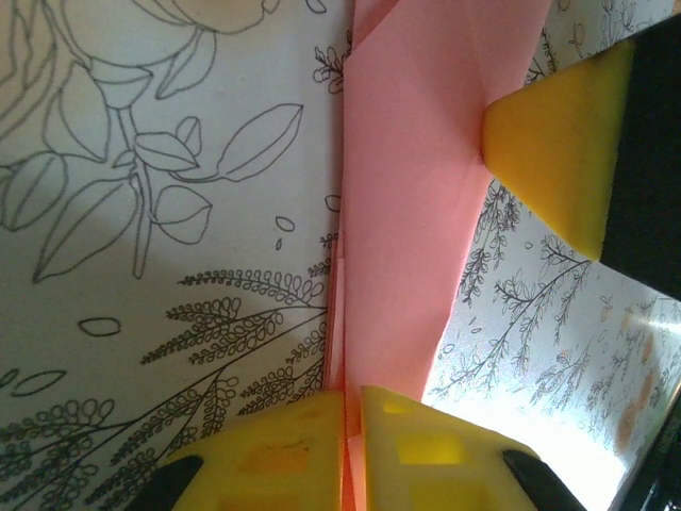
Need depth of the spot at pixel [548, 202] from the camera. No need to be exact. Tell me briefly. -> Somewhere near 8 cm.
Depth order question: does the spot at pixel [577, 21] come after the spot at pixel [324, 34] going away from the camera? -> Yes.
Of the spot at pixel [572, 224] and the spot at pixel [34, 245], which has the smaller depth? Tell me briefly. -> It looks like the spot at pixel [34, 245] is nearer.
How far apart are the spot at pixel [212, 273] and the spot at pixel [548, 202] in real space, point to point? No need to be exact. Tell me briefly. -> It comes to 6 cm.
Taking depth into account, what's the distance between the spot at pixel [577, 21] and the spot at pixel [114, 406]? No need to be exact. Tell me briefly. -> About 17 cm.
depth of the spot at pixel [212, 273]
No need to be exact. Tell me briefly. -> Roughly 7 cm from the viewpoint.
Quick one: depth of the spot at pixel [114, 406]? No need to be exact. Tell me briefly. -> I'd say 6 cm.
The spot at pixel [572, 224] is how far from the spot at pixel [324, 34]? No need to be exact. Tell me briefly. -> It's about 6 cm.
